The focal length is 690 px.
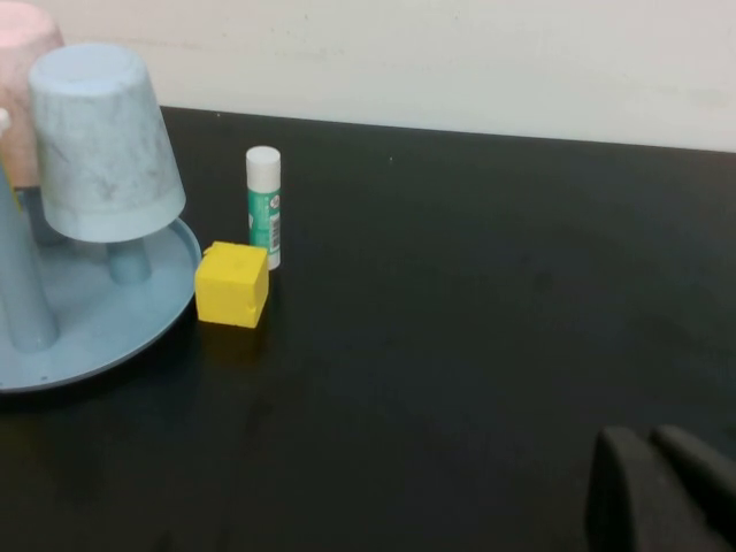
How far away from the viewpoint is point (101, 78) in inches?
11.61

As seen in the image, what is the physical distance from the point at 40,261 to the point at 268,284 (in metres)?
0.12

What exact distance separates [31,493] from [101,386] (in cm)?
5.6

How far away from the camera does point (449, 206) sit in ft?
1.47

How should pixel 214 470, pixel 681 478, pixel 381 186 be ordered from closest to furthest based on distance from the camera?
pixel 681 478 < pixel 214 470 < pixel 381 186

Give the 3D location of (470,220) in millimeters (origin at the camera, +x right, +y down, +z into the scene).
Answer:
(71, -41, 438)

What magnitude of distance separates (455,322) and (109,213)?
7.08 inches

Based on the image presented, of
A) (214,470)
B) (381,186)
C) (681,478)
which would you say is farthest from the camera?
(381,186)

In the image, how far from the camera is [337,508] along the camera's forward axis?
281 millimetres

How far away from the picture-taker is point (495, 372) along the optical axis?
0.34 meters

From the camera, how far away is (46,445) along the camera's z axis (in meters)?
0.29

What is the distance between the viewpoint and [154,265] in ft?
1.23

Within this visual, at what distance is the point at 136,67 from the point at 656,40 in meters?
0.36

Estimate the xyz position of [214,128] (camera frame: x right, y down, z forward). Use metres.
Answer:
(-0.103, -0.112, 0.498)

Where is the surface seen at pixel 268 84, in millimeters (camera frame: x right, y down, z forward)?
(-66, -147, 509)

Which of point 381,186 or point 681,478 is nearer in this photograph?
point 681,478

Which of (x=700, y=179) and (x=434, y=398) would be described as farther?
(x=700, y=179)

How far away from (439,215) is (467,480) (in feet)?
0.63

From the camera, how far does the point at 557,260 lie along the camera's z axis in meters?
0.41

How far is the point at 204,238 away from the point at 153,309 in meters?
0.07

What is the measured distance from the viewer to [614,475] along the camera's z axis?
101mm

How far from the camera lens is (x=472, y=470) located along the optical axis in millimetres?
300

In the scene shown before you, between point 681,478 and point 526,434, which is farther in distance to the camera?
point 526,434
